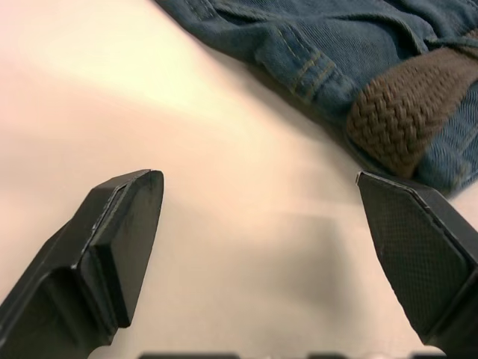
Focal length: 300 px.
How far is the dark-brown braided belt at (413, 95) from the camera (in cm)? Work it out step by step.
Actual span: about 3.2 cm
Edges: (382, 74), (448, 119)
Span in pixels = sqrt((448 - 382)^2 + (119 - 74)^2) = 80 px
Depth = focal length * actual span / span in pixels = 300 * 3.2 / 80 = 12.0 cm
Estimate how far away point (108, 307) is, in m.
0.063
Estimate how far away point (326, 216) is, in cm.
11.7
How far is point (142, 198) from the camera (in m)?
0.078
